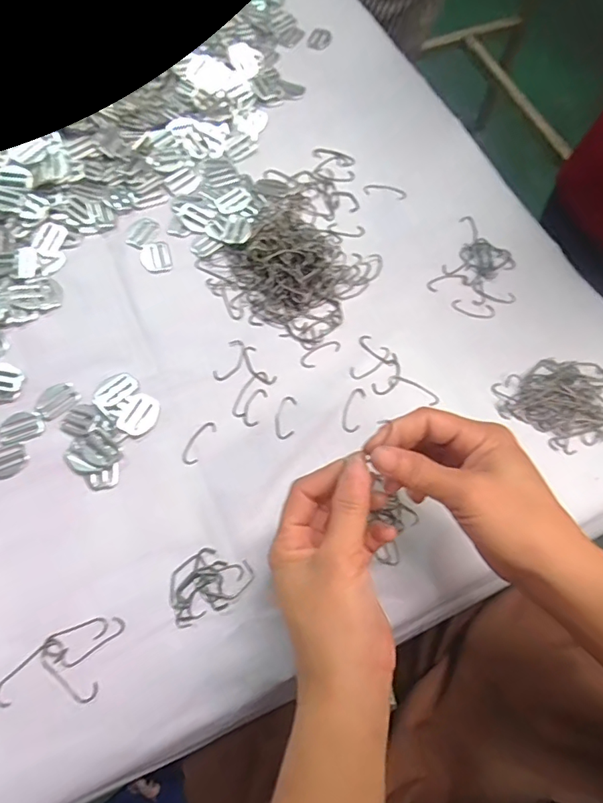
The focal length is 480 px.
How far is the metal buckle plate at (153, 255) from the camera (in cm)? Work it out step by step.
Edge pixels: (139, 258), (171, 258)
Physical span ≈ 2.9 cm
Apparent span = 171 - 139 = 32 px
Distance from the camera = focal length · physical span / apparent span = 480 · 2.9 / 32 = 43.5 cm
